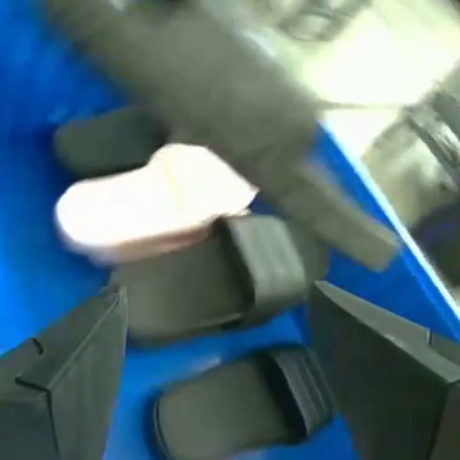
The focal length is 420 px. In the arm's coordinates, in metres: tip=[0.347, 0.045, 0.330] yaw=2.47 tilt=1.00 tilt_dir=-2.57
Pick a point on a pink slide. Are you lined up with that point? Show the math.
Pink slide: pixel (152, 198)
Spot straight below the gripper: (24, 430)
Error right in the image ≈ 0.082 m
Error up in the image ≈ 0.239 m
Image right, in the arm's axes = (cos(yaw), sin(yaw)) = (cos(2.47), sin(2.47)) = (-0.783, 0.622)
Image up, in the arm's axes = (-sin(yaw), cos(yaw)) = (-0.622, -0.783)
Move = error right × image right + error up × image up = 0.082 × (-0.783, 0.622) + 0.239 × (-0.622, -0.783) = (-0.213, -0.136) m
New position = tip + move = (0.347, 0.045) + (-0.213, -0.136) = (0.134, -0.091) m
Length of the move = √((-0.213)² + (-0.136)²) = 0.253 m
Lined up (within 0.02 m)? 0.253 ≥ 0.02, so no
